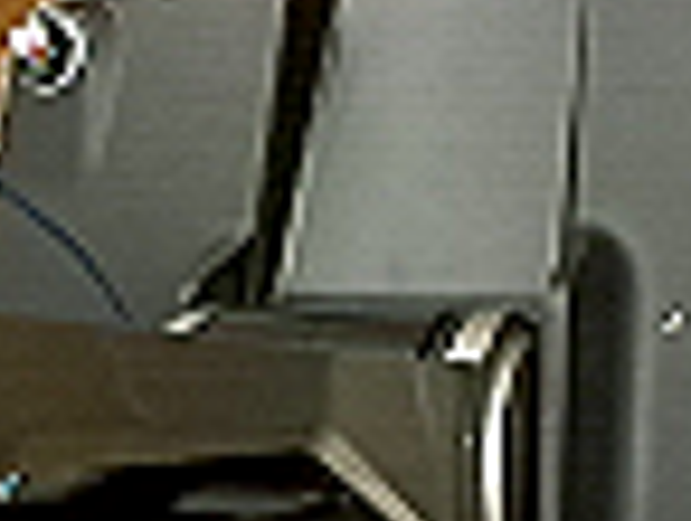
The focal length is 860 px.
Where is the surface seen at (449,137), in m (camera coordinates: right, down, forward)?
(0.062, -0.072, 0.506)

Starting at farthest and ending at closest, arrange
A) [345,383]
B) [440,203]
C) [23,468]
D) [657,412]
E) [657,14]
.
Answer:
[440,203]
[657,14]
[657,412]
[345,383]
[23,468]

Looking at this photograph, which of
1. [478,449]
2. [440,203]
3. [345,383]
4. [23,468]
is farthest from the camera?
[440,203]

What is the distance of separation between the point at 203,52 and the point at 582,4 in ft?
0.80

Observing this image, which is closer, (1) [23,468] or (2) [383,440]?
(1) [23,468]

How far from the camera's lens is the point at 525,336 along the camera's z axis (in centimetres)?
35.7

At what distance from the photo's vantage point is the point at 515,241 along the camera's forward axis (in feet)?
1.51

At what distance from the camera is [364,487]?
0.941 feet

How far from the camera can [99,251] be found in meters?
0.58

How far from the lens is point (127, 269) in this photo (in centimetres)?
56.3

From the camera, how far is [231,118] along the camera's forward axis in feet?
1.81

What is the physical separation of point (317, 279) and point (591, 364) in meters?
0.18

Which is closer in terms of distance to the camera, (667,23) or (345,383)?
(345,383)

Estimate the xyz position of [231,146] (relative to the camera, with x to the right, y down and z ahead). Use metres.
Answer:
(-0.066, -0.068, 0.546)

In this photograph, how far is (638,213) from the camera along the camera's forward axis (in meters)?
0.41

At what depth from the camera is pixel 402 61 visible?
0.54 meters

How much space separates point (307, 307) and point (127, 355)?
29.2cm

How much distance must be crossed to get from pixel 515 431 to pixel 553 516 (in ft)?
0.17

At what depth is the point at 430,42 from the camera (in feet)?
1.75

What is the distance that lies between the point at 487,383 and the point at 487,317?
34 millimetres

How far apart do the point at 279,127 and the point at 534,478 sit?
0.910ft

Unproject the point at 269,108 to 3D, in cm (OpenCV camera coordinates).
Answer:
(-4.2, -9.0, 53.9)

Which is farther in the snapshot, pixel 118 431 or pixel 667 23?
pixel 667 23
